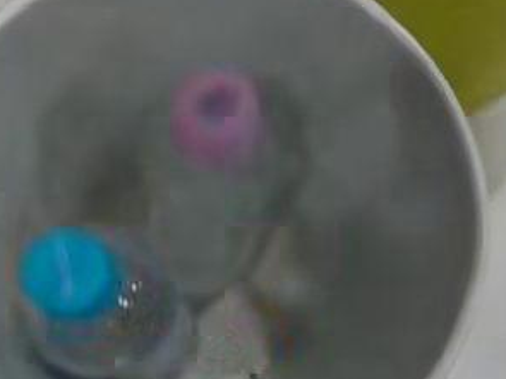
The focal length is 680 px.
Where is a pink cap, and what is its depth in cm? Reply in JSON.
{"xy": [208, 117], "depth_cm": 26.2}
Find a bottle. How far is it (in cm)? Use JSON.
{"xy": [222, 167], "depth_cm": 28.2}
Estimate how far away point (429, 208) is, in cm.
29.4
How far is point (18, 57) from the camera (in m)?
0.249
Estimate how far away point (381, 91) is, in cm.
29.2
